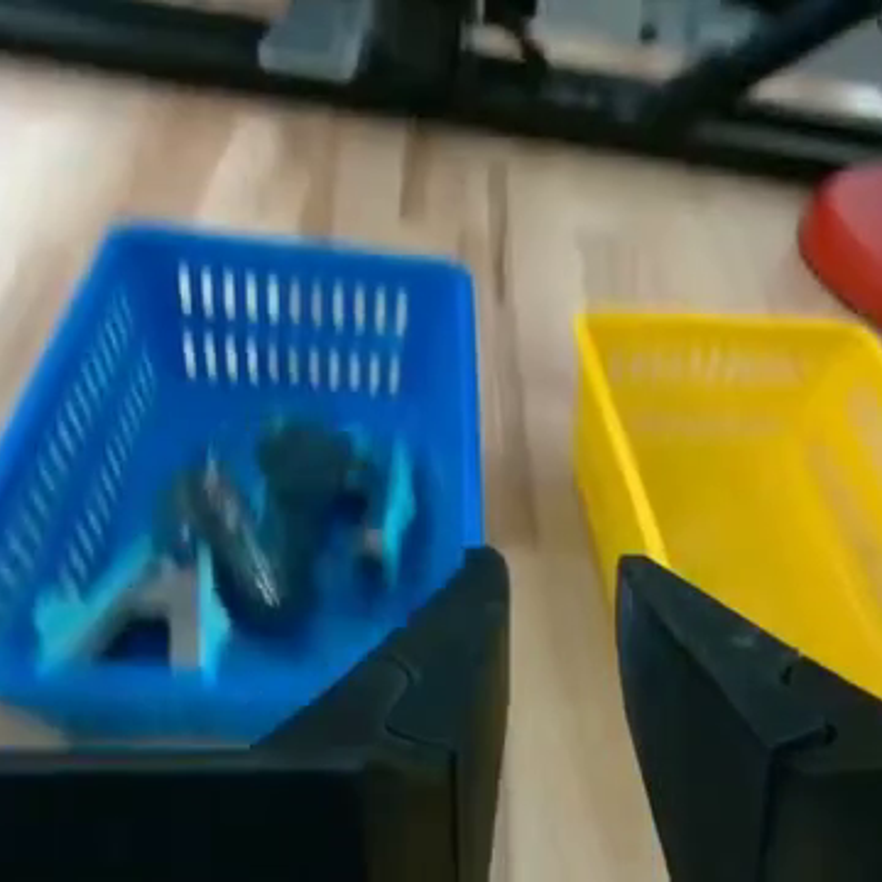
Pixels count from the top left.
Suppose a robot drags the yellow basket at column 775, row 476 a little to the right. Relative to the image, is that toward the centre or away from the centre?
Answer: away from the centre
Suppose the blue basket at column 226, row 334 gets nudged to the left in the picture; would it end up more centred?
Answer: no
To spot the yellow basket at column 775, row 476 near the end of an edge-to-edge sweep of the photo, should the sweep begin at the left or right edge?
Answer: left
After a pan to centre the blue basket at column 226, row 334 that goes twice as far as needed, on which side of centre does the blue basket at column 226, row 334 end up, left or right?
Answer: right
